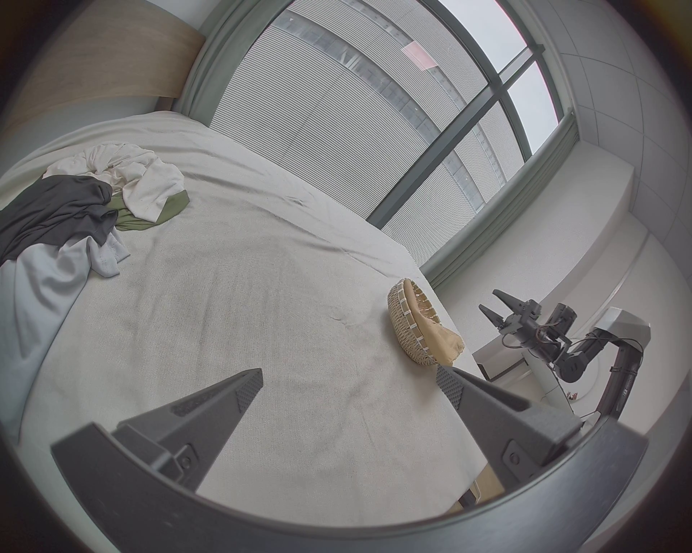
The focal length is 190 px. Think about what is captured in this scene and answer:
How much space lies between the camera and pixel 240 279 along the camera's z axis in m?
0.306

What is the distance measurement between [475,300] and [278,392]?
76.03 inches

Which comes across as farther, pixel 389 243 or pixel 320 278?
pixel 389 243

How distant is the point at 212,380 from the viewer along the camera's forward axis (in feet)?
0.574

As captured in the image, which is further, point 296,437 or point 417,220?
point 417,220

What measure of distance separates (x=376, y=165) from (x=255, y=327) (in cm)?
132.3

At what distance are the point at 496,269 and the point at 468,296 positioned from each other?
0.377m

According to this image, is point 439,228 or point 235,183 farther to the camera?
point 439,228

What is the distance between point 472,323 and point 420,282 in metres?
1.014

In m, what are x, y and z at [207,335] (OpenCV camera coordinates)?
(-0.184, 0.078, 0.208)

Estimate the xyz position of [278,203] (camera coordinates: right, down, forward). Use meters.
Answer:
(-0.226, -0.247, 0.581)

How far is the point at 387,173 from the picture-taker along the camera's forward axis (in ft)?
4.099

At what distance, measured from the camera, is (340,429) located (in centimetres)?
22.6

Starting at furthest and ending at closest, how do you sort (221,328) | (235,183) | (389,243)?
(389,243), (235,183), (221,328)

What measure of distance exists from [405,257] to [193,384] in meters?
1.305

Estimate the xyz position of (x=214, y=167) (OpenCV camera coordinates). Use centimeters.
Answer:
(-42.8, -36.0, 47.7)

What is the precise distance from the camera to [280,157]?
1.003m

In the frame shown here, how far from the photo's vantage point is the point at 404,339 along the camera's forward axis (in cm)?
41.6

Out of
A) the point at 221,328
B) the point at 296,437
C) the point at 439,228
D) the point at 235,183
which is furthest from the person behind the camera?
the point at 439,228

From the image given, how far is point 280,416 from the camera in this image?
196 millimetres

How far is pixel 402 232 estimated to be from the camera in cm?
149.0

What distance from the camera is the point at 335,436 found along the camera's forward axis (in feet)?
0.701

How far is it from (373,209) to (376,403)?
53.89 inches
